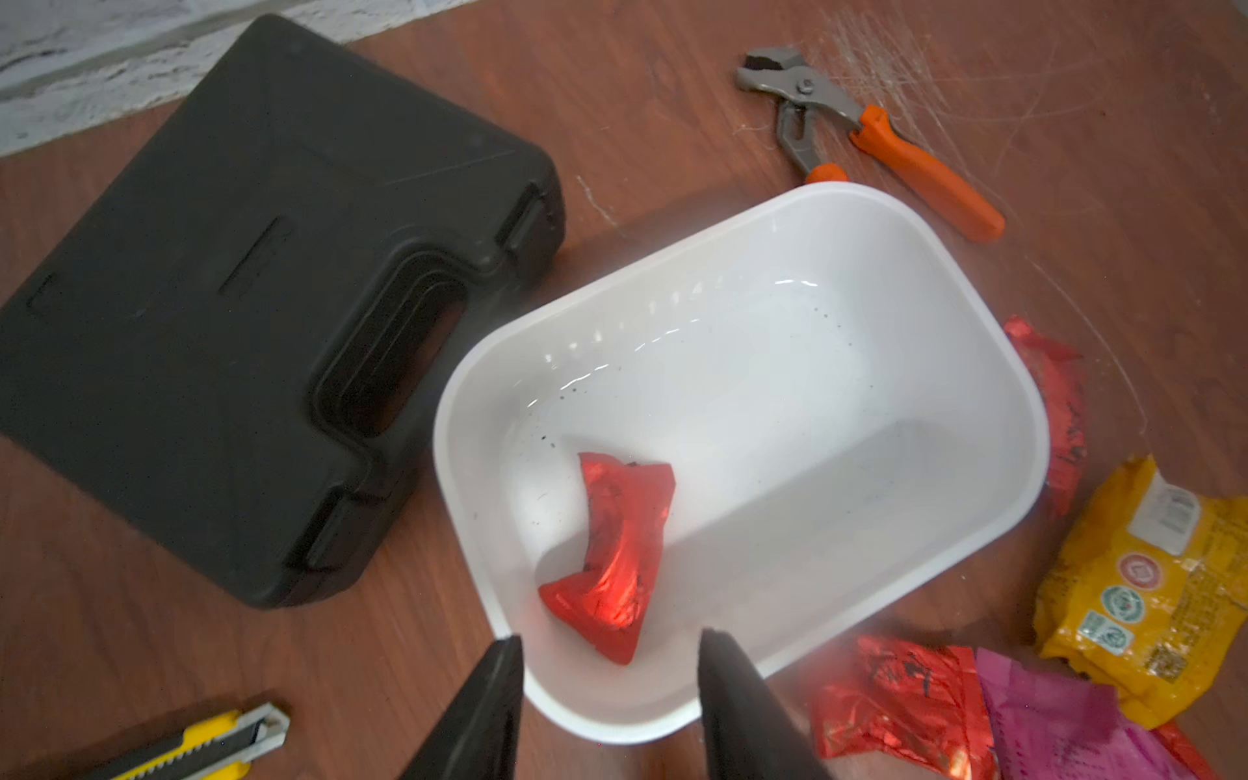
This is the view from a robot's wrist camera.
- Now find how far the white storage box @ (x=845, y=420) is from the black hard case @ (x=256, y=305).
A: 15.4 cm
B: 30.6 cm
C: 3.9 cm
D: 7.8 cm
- B
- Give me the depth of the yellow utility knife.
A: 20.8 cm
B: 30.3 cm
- A
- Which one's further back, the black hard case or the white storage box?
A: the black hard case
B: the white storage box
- B
